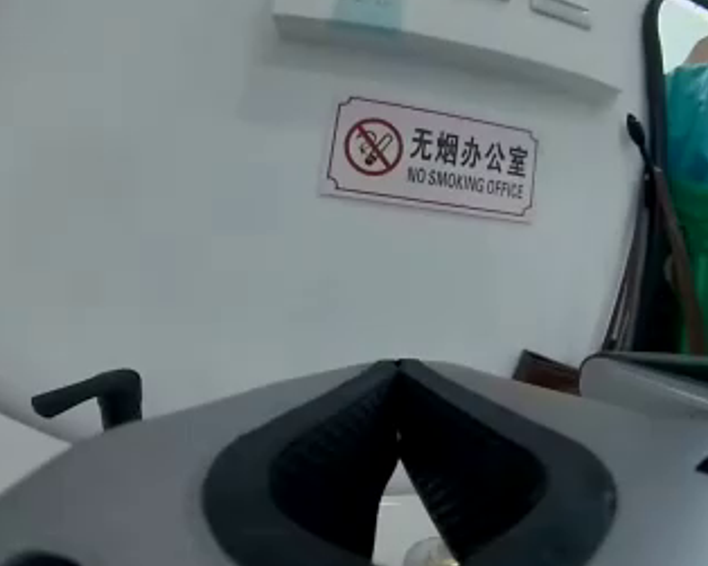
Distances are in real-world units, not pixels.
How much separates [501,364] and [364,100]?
359mm

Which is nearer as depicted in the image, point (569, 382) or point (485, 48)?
point (485, 48)

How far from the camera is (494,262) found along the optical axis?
1.251 ft

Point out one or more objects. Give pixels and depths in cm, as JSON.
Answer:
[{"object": "no-smoking sign", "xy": [434, 156], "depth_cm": 35.2}]

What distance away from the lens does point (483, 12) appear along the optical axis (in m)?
0.27

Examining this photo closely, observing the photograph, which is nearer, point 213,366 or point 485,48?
point 485,48

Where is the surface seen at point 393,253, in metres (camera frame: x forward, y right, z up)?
(0.377, 0.044, 0.032)

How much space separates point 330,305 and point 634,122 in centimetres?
42.6

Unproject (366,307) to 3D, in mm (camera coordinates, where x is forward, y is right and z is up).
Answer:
(390, 14, -28)

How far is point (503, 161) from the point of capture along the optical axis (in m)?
0.35

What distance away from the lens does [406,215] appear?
367 millimetres

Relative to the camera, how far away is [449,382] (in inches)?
3.98

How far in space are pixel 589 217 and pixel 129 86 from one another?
1.925 feet

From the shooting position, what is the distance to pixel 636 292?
34.9 centimetres

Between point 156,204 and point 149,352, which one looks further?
point 149,352

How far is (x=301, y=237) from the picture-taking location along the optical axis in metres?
0.37

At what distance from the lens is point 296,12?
0.27 meters

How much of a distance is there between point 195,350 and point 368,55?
398mm
